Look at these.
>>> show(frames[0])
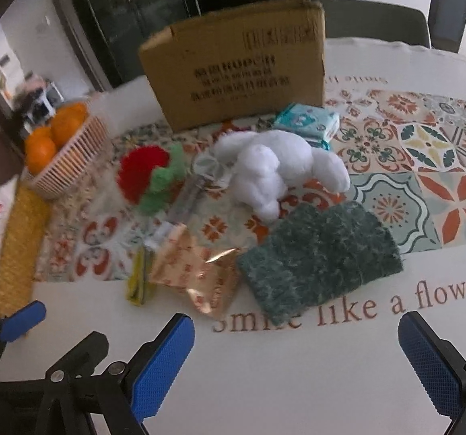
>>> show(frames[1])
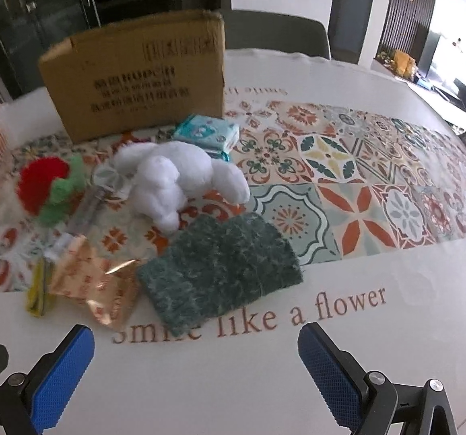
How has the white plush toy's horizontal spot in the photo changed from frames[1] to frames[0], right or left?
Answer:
right
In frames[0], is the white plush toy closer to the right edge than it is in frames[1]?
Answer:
yes
